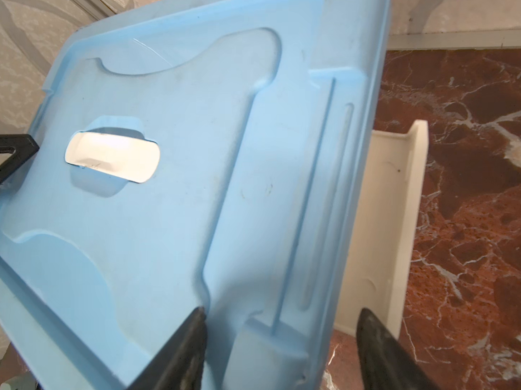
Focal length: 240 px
(1) What's the along-axis gap between the gripper tips and the lid located at (167, 187)? Use inches.
Solution: Something like 2.1 inches.
(2) Checking alignment with the lid located at (167, 187): does the arm go left or right?
Solution: Left for the lid located at (167, 187).
(3) Is moving up or moving down in the wrist cam view what aims the gripper at the lid located at (167, 187)?
Solution: It's up.
